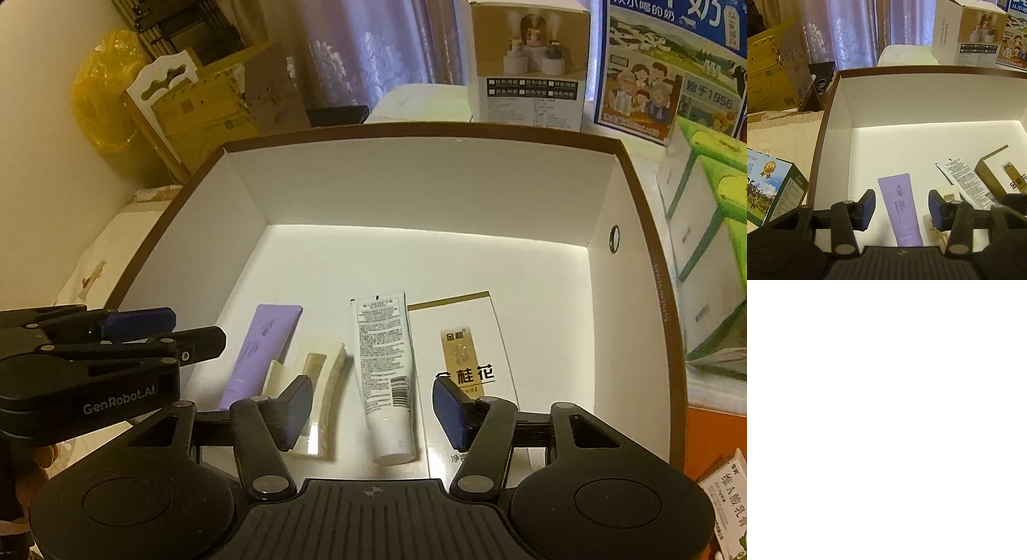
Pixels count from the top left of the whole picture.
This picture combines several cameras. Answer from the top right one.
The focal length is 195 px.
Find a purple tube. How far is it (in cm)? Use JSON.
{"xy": [901, 207], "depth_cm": 23.2}
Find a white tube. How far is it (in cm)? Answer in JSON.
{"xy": [968, 181], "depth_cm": 27.3}
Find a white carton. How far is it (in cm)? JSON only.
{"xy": [968, 41], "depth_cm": 37.5}
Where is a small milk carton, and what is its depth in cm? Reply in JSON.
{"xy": [759, 186], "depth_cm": 42.1}
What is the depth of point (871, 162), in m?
0.296
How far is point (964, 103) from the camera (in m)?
0.312
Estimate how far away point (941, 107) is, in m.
0.315
